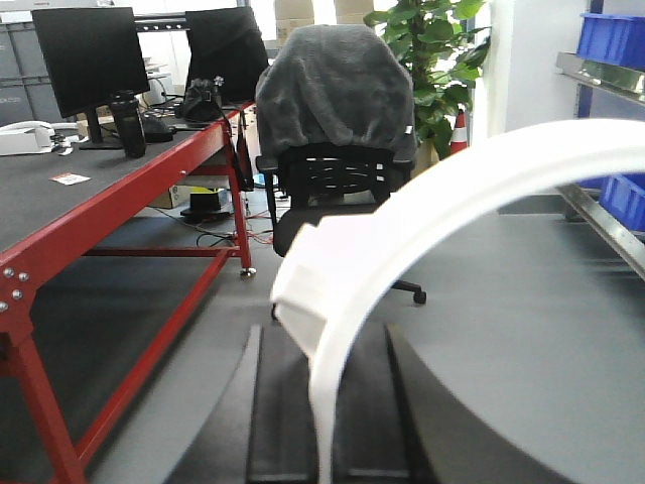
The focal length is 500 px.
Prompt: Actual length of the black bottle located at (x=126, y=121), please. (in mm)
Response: I'd say 201 millimetres.

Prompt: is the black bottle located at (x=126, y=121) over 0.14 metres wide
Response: No.

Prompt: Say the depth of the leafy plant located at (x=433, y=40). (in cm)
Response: Roughly 261.6 centimetres.

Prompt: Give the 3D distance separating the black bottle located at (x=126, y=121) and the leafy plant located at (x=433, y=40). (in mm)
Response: My estimate is 1725 millimetres.

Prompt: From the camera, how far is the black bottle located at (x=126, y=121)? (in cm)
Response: Approximately 153.3 centimetres.

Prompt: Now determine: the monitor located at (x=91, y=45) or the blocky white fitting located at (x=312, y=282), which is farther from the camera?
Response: Looks like the monitor.

